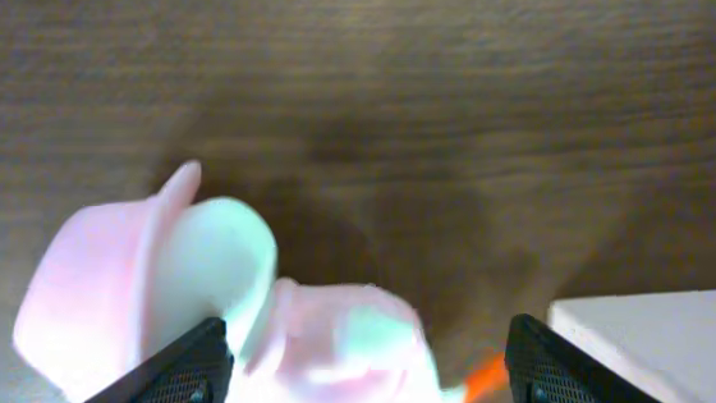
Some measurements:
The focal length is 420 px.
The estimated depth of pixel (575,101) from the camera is 13.8 centimeters.
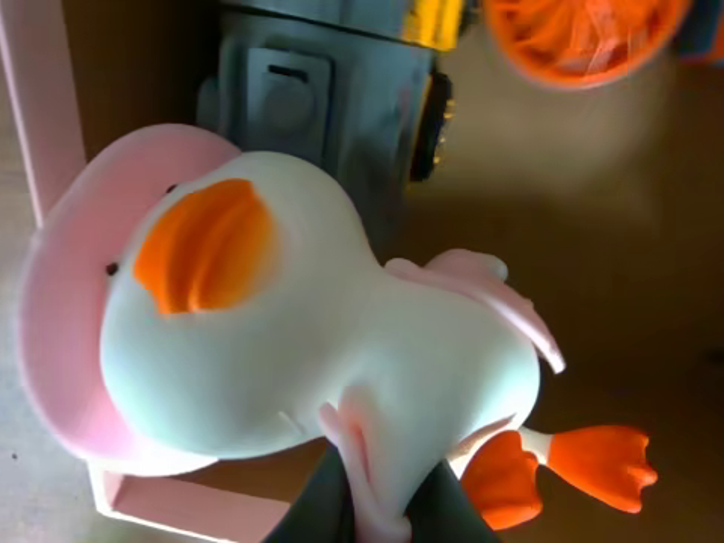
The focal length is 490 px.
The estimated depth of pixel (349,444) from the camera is 7.6 centimeters.
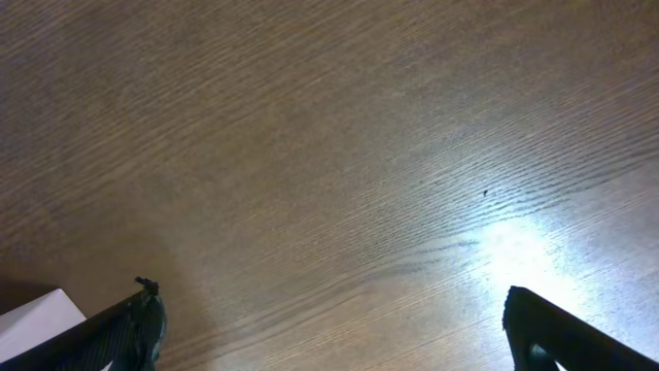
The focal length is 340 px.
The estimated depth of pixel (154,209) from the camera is 24.9 centimeters.
